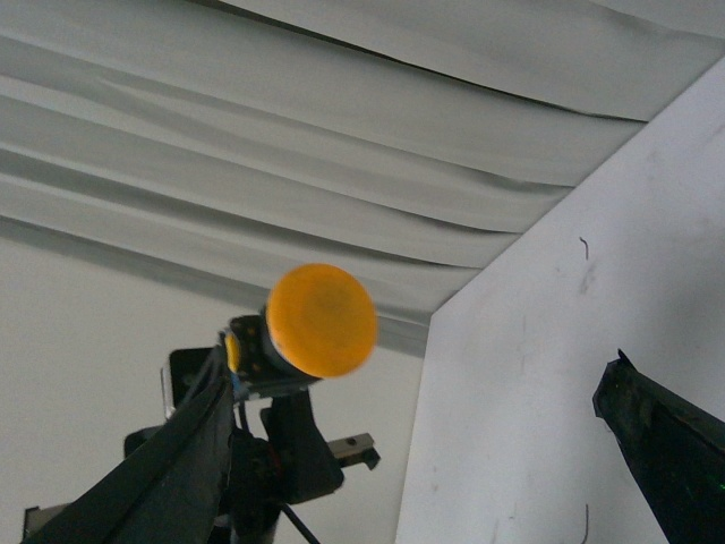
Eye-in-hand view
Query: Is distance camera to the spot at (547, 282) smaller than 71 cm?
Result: Yes.
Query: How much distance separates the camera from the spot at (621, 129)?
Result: 43.0 cm.
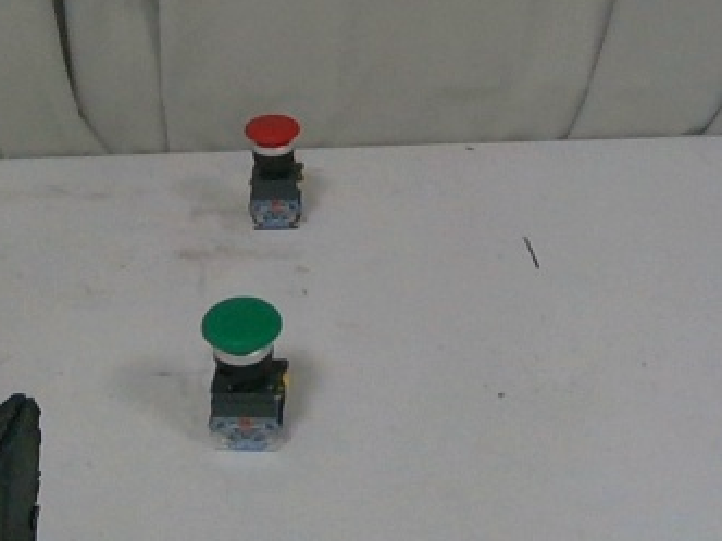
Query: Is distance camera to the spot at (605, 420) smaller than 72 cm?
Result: Yes.
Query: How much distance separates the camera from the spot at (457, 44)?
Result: 65.9 cm.
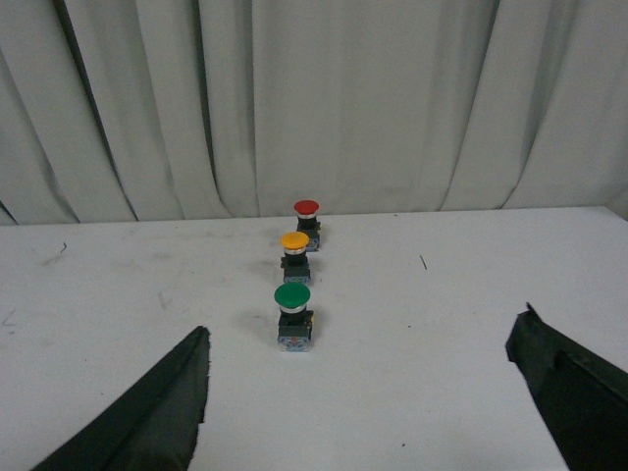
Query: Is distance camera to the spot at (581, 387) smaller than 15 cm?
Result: Yes.
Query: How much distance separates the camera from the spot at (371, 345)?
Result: 44.8 cm.
